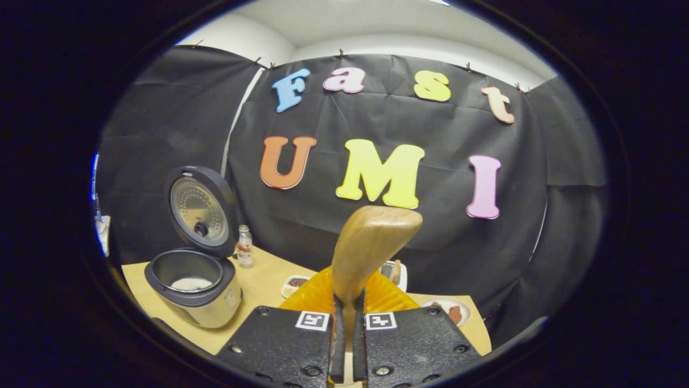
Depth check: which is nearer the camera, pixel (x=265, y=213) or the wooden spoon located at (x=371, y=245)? wooden spoon located at (x=371, y=245)
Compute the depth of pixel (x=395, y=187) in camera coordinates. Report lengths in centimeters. 71.3
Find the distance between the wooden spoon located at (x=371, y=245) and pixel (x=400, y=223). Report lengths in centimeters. 1.8
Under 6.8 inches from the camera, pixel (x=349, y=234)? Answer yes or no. Yes.
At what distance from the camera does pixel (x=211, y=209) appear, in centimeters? 31.4
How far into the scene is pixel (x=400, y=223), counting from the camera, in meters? 0.078
